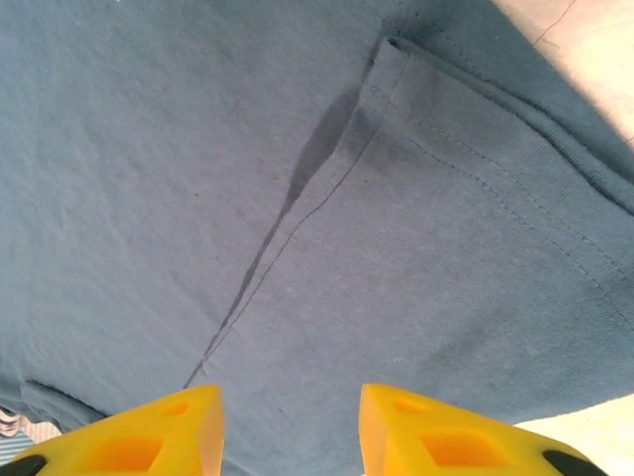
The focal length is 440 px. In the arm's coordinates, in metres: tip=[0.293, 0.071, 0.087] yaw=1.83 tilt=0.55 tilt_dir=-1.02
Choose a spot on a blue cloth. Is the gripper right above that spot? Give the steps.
Blue cloth: pixel (289, 188)
Where the gripper would land: (405, 227)
Gap right in the picture ≈ -0.044 m
Gap up in the picture ≈ 0.005 m
Picture right, in the arm's axes = (cos(yaw), sin(yaw)) = (cos(1.83), sin(1.83)) = (-0.256, 0.967)
Picture up, in the arm's axes = (-sin(yaw), cos(yaw)) = (-0.967, -0.256)
Move = gap right × picture right + gap up × picture up = -0.044 × (-0.256, 0.967) + 0.005 × (-0.967, -0.256) = (0.006, -0.044) m
Goal = tip + move = (0.293, 0.071) + (0.006, -0.044) = (0.299, 0.027) m
Length of the move = √(0.006² + (-0.044)²) = 0.044 m
Lined up (within 0.02 m)? 0.044 ≥ 0.02, so no
